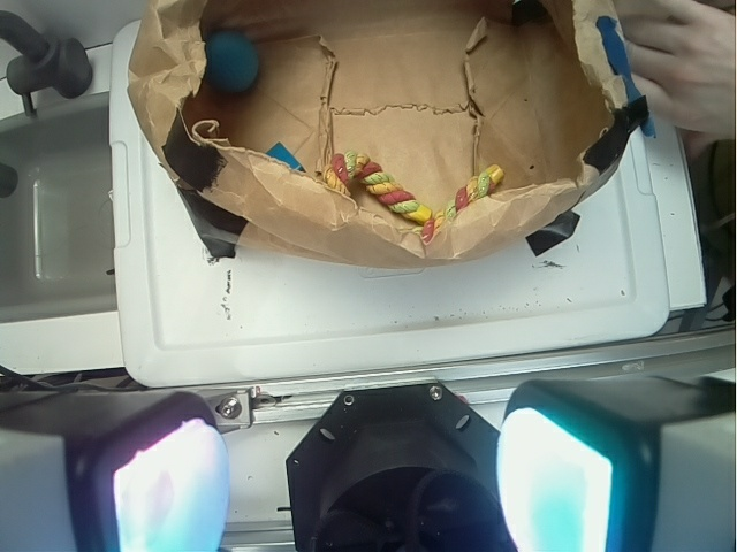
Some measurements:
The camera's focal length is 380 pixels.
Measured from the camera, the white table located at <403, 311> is 27 cm away.
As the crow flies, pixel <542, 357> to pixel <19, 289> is 42 cm.
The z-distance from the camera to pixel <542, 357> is 26 cm.
